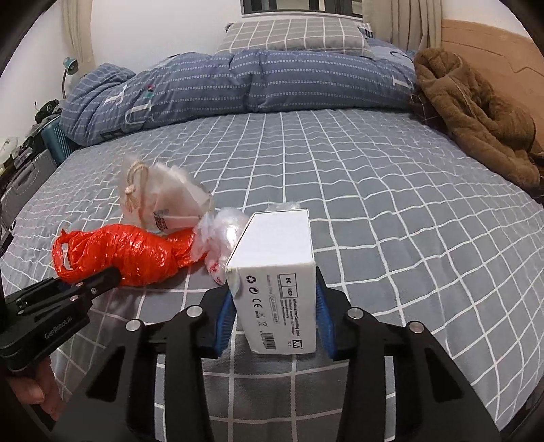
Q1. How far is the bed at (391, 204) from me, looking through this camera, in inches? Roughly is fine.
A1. 9 inches

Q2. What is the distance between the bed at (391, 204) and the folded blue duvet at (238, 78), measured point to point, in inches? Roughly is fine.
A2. 22 inches

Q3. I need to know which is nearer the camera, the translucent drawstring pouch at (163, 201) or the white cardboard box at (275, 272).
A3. the white cardboard box

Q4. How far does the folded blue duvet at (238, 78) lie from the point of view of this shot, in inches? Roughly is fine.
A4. 20 inches

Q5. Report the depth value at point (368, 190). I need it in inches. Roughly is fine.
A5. 10 inches

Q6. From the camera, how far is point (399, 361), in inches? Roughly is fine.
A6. 2 inches

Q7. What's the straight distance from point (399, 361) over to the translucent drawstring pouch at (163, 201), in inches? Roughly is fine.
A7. 7 inches

